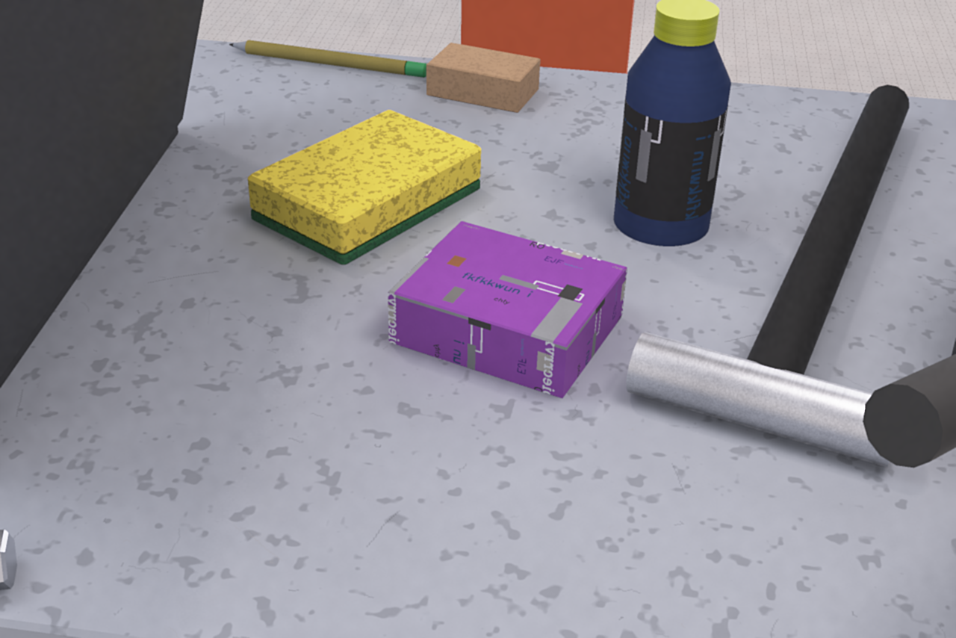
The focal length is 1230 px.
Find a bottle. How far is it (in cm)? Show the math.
Position in the image: (673, 128)
Opposite edges: (623, 116), (724, 127)
Size in the image = √((724 − 623)² + (127 − 116)²) = 102 px
True size ≈ 5.0 cm
Distance from the camera = focal length × true size / size in the image = 1230 × 5.0 / 102 = 60.3 cm
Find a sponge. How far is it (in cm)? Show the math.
Position in the image: (364, 185)
Opposite edges: (273, 230), (466, 140)
Size in the image = √((466 − 273)² + (230 − 140)²) = 213 px
True size ≈ 11.6 cm
Distance from the camera = focal length × true size / size in the image = 1230 × 11.6 / 213 = 67.0 cm
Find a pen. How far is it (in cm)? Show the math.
Position in the image: (332, 57)
Opposite edges: (229, 44), (425, 70)
Size in the image = √((425 − 229)² + (70 − 44)²) = 198 px
True size ≈ 13.7 cm
Distance from the camera = focal length × true size / size in the image = 1230 × 13.7 / 198 = 85.1 cm
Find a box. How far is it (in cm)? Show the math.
Position in the image: (508, 307)
Opposite edges: (403, 278), (606, 336)
Size in the image = √((606 − 403)² + (336 − 278)²) = 211 px
True size ≈ 9.6 cm
Distance from the camera = focal length × true size / size in the image = 1230 × 9.6 / 211 = 56.0 cm
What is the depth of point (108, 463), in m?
0.492
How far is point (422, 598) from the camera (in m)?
0.437
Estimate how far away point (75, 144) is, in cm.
52.4
